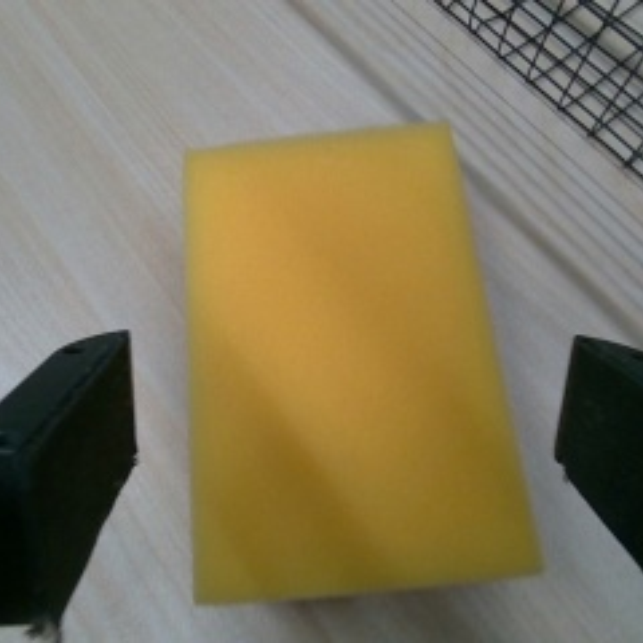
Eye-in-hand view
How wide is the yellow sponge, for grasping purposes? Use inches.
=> roughly 2.6 inches
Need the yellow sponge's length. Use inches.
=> roughly 4.1 inches
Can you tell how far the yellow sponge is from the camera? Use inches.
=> roughly 4.8 inches
